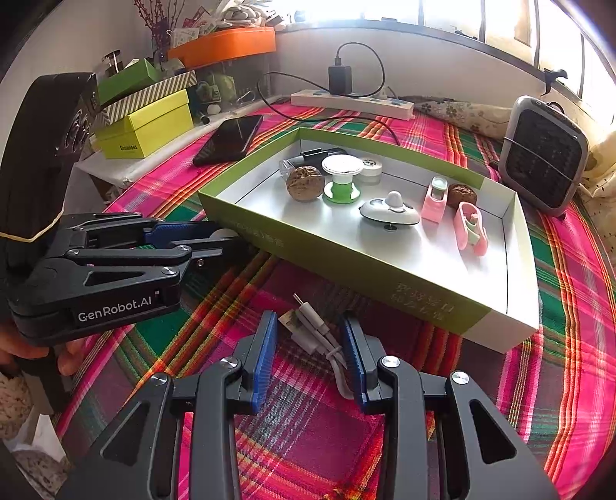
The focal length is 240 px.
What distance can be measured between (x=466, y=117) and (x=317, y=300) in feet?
1.571

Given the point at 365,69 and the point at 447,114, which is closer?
the point at 447,114

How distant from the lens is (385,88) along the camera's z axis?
1.347ft

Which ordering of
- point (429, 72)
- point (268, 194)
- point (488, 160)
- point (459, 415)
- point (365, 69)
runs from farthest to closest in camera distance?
point (365, 69) → point (429, 72) → point (488, 160) → point (268, 194) → point (459, 415)

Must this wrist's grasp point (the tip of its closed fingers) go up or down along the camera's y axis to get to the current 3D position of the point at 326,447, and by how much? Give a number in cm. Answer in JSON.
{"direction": "down", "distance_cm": 5.5}

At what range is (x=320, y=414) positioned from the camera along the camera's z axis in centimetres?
9.9

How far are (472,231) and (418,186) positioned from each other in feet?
0.253

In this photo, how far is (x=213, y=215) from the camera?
16.8 cm

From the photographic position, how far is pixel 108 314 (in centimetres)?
6.4

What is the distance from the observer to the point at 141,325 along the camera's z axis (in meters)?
0.135

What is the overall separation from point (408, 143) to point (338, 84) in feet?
0.757

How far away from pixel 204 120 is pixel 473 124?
1.877 ft

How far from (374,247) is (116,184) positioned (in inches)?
18.40

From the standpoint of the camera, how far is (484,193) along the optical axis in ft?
0.569

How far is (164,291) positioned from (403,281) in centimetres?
11.1

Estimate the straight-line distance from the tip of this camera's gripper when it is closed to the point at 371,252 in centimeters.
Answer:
6.8

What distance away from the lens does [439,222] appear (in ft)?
0.556

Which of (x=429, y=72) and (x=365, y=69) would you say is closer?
(x=429, y=72)

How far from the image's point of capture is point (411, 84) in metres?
0.388

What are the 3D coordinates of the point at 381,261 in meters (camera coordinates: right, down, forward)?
(0.037, 0.002, 0.111)

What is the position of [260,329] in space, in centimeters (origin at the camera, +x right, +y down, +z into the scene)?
(-2.0, 3.2, 10.0)

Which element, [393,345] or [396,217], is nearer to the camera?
[393,345]

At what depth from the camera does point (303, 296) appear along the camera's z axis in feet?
0.473

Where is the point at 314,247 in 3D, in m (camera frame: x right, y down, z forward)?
(0.005, -0.006, 0.132)

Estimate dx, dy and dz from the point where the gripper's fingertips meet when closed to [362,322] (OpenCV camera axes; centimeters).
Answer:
(3.1, 0.1, 0.1)

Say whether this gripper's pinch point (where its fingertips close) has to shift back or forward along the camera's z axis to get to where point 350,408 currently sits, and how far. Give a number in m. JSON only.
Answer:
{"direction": "back", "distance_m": 0.030}

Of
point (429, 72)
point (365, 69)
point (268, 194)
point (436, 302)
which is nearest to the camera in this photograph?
point (436, 302)
